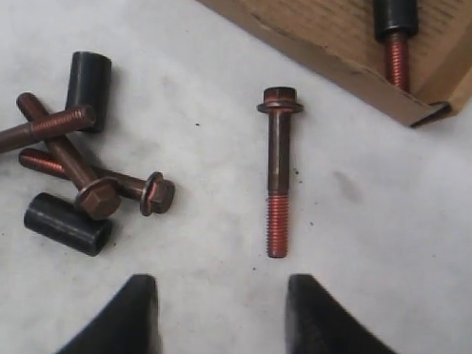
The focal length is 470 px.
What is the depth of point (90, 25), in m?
0.23
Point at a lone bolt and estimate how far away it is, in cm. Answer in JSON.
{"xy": [278, 167], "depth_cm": 20.3}
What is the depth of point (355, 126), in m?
0.21
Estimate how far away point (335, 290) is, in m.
0.20
